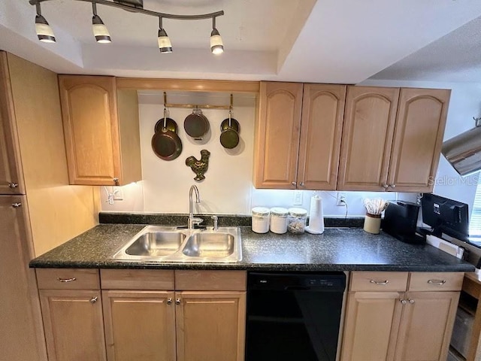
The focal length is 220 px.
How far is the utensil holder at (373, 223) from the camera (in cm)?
185.7
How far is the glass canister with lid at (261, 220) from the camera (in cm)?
182.9
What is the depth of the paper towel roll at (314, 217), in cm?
183.6
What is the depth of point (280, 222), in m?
1.833
